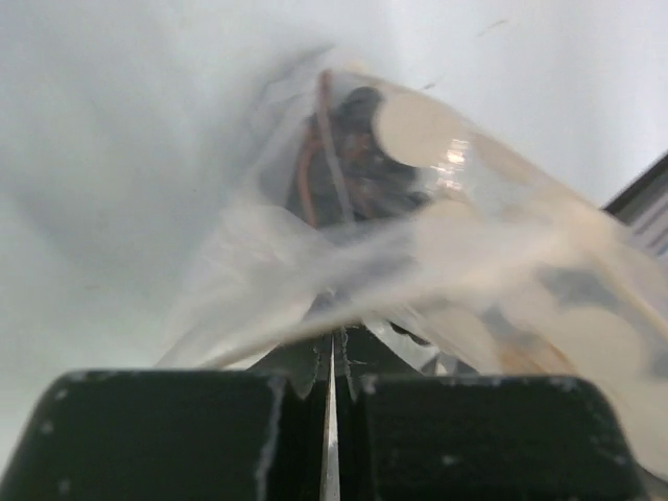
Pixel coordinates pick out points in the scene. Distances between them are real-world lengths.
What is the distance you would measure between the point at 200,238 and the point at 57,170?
56 millimetres

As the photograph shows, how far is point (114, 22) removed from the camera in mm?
141

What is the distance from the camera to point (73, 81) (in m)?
0.139

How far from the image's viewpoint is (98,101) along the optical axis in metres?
0.144

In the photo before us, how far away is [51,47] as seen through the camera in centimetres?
13.4

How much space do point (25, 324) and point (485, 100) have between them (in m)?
0.252

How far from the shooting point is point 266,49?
0.169 m

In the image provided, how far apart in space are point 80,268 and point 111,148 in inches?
1.87

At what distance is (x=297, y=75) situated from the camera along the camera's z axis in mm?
178

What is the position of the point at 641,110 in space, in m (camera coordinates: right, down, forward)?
(0.252, -0.115, 0.332)

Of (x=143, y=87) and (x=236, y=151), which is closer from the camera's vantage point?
(x=143, y=87)

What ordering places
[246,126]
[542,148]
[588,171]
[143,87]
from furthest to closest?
[588,171] → [542,148] → [246,126] → [143,87]

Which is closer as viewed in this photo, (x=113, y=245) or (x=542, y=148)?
(x=113, y=245)

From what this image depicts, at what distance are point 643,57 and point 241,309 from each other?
359 mm

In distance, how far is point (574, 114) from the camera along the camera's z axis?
287 millimetres

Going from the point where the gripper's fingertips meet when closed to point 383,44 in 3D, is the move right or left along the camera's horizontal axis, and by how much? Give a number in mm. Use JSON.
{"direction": "right", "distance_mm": 24}

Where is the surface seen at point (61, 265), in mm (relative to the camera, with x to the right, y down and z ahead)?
(-104, 6, 151)

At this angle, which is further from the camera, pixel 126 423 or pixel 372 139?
pixel 372 139

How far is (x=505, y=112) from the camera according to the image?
25.0 centimetres

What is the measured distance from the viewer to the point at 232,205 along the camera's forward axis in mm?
178

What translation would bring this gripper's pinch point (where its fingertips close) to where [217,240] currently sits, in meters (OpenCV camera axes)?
(-0.051, -0.022, 0.029)

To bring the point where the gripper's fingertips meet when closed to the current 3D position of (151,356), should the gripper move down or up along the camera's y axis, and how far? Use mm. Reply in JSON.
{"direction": "down", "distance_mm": 29}

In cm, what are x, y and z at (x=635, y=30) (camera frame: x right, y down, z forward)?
(22.2, -16.2, 30.0)

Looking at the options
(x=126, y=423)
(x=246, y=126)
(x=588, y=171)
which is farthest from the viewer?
(x=588, y=171)

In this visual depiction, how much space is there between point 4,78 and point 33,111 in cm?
1.1

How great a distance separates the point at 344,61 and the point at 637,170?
0.309 meters

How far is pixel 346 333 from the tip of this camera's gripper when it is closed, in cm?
4.7
